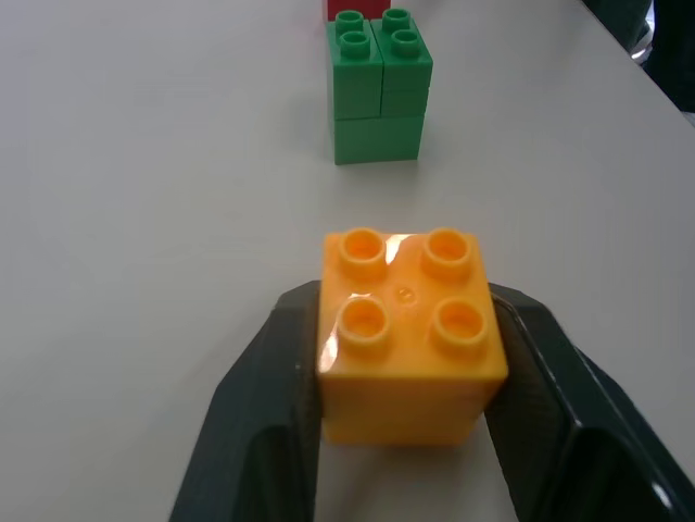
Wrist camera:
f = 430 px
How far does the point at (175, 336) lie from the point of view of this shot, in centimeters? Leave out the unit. 10.6
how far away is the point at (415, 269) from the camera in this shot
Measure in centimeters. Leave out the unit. 8.3
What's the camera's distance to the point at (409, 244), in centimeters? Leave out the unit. 8.8
